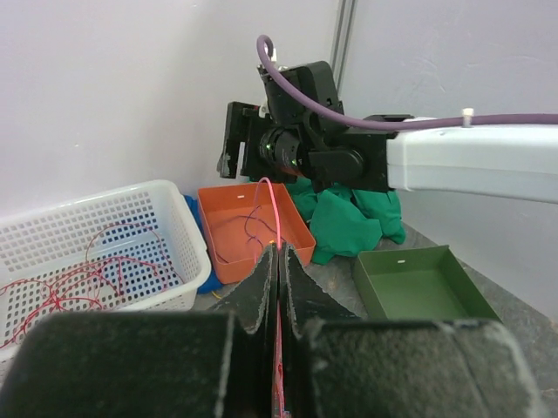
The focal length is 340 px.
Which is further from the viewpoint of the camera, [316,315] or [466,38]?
[466,38]

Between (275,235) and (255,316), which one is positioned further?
(275,235)

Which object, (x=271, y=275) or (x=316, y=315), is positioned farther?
(x=271, y=275)

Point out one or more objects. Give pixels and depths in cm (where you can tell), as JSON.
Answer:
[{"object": "white basket", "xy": [132, 194], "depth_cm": 61.0}, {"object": "single pink strand", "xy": [277, 221]}]

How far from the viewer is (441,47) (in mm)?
635

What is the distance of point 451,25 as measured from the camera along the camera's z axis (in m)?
0.609

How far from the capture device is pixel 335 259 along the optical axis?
675 mm

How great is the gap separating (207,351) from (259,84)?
750mm

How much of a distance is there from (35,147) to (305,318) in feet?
2.007

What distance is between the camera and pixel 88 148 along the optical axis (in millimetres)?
576

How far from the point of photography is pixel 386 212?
688 millimetres

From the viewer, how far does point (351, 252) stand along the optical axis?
2.033 ft

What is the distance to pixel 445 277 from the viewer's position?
0.648 m

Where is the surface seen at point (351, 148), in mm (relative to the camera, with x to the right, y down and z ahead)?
(62, -57, 311)

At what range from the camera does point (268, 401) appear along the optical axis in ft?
0.223

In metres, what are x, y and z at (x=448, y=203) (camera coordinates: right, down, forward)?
(0.356, -0.015, 0.734)

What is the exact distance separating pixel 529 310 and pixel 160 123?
76.2cm

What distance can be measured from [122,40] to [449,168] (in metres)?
0.510
